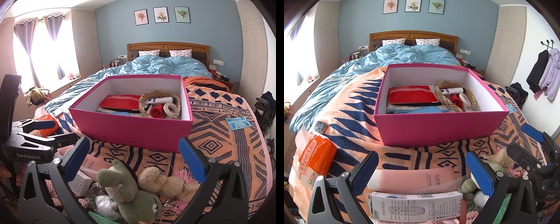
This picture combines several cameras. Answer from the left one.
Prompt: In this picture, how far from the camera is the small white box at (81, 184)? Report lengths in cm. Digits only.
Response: 14.9

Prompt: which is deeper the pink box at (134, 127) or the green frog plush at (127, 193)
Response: pink box

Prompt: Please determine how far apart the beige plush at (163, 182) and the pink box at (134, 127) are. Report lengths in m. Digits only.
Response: 0.122

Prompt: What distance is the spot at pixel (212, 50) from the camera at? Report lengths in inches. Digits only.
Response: 57.3

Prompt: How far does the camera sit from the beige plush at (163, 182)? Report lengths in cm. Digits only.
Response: 13.8

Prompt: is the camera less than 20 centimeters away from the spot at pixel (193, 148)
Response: Yes

